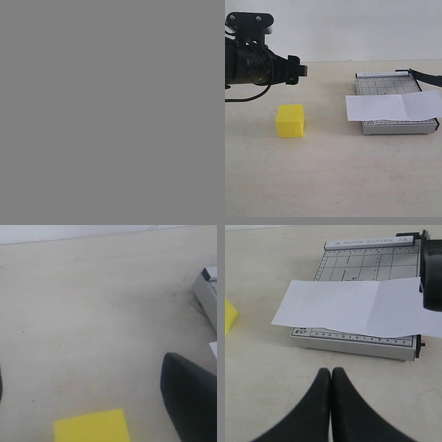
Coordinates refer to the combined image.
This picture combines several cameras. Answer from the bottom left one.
TCP line-up move for the cube located at column 92, row 432: 0.013 m right and 0.092 m down
gripper advance needed to reach the cube located at column 92, row 432: 0.054 m
